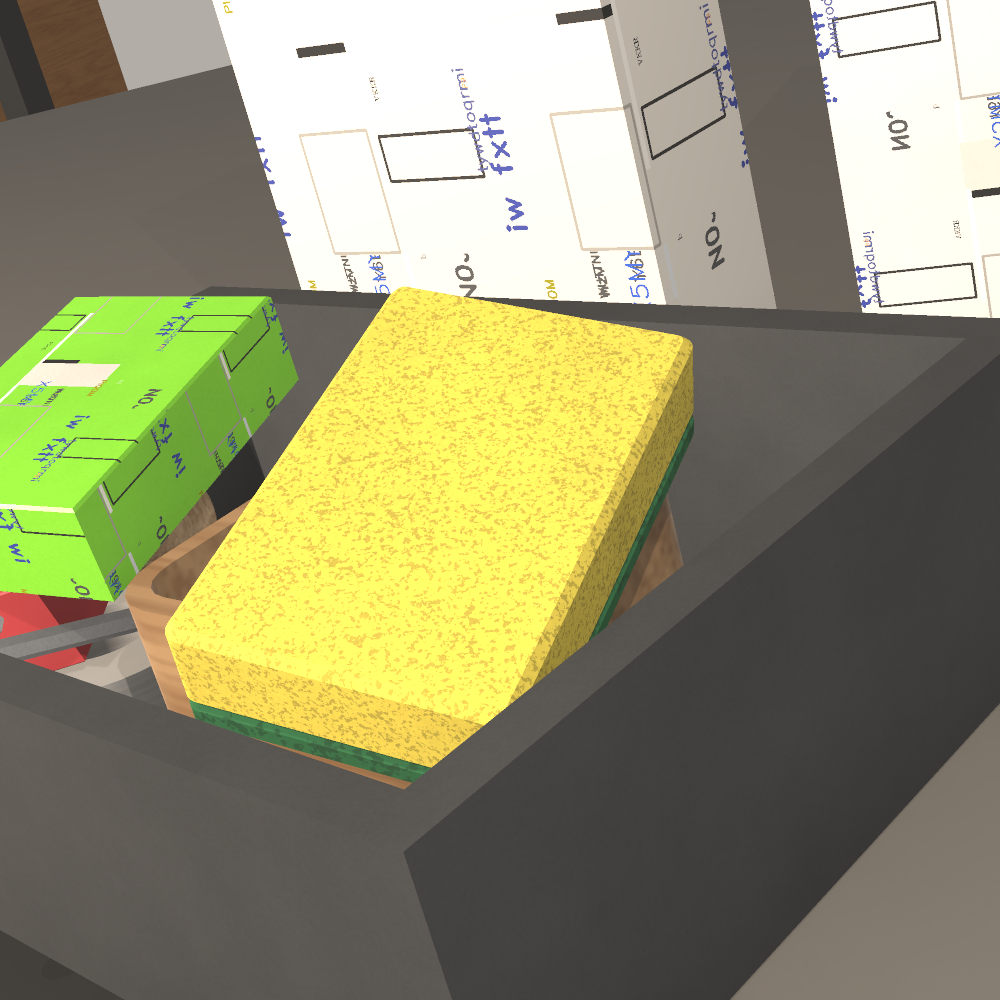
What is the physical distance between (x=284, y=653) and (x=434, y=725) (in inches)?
1.24

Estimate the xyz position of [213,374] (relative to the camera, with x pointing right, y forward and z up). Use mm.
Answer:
(-75, 445, 33)

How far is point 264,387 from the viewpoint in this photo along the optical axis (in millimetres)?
467

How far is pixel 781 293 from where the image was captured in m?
0.66

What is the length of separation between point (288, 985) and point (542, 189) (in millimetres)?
302

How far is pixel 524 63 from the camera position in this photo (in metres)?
0.51

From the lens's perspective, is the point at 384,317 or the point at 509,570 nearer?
the point at 509,570

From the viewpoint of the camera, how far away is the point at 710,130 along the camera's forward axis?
531mm

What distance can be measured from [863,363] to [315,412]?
0.416 feet

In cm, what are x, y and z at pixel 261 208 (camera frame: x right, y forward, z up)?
(-14.5, 103.1, 17.7)

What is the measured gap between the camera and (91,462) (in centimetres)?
41.3

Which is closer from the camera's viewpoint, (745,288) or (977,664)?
(977,664)

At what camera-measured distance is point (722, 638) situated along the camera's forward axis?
296 mm

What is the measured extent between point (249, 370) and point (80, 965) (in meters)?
0.17

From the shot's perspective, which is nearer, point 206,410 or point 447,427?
point 447,427

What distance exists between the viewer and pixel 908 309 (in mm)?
498

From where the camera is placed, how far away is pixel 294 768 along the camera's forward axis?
0.27 meters
